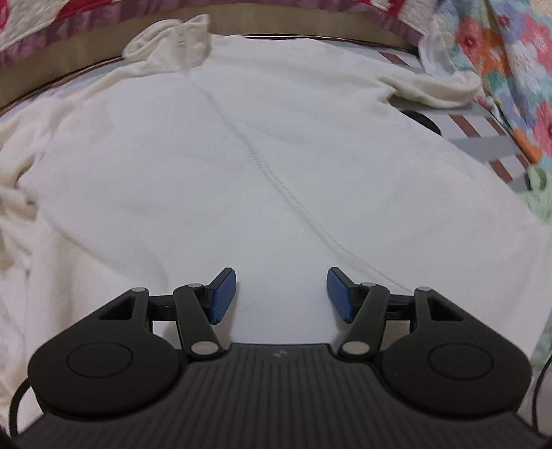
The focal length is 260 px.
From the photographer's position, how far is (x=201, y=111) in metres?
0.284

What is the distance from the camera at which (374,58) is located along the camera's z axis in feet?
1.660

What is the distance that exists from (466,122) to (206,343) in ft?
2.029

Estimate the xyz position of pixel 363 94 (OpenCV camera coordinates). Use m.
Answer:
(0.121, -0.174, 0.331)

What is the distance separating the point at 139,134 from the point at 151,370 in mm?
267

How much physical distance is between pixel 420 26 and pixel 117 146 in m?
0.811

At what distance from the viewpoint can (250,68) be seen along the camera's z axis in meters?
0.349

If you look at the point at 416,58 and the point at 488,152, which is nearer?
the point at 488,152

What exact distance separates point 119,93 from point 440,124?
1.756 ft

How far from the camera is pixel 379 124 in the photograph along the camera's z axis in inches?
12.19

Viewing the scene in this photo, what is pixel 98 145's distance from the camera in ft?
0.743

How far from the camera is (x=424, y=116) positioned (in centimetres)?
39.6

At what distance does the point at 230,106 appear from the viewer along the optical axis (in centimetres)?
29.4

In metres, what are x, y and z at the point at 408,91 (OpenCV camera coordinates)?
(0.224, -0.214, 0.370)

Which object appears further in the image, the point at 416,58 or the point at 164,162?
the point at 416,58

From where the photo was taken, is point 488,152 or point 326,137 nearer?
point 326,137

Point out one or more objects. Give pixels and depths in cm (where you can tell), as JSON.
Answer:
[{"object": "floral quilt", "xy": [500, 62]}, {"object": "white fleece zip jacket", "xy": [262, 165], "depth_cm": 25.1}, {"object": "stand-up collar", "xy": [172, 41], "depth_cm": 30.6}]

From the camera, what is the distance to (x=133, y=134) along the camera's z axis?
0.810 feet
